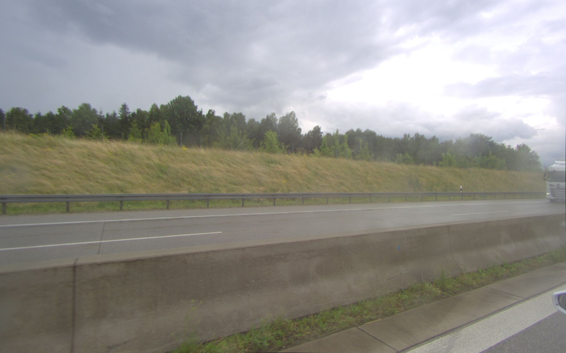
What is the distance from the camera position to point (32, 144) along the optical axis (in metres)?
17.6

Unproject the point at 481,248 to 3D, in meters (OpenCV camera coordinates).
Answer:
(3.41, 1.18, 5.05)

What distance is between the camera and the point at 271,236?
3.25 metres

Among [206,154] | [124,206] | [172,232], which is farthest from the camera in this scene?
[206,154]

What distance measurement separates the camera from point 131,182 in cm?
1762

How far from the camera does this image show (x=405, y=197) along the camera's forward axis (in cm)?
2411

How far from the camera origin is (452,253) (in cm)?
459

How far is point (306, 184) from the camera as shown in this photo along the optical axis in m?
24.2

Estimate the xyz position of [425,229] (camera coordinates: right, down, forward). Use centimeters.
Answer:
(214, 75, 443)

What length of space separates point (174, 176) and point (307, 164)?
39.5 feet

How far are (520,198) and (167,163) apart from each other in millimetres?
19466

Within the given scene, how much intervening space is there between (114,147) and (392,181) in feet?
82.4

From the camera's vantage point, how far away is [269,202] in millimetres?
17241

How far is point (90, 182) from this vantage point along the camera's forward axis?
1637 centimetres

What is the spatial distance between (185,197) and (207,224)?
9.27 meters

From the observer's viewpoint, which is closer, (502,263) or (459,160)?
(502,263)

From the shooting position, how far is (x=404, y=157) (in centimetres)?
4095

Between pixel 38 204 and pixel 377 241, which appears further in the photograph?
pixel 38 204

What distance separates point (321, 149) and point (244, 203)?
68.8 ft

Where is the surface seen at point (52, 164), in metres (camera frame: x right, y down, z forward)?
(-13.48, -0.78, 16.83)

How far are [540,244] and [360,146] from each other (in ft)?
98.2

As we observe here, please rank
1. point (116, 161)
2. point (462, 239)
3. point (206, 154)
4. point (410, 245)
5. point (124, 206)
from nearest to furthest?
point (410, 245)
point (462, 239)
point (124, 206)
point (116, 161)
point (206, 154)

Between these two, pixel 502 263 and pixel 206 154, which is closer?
pixel 502 263
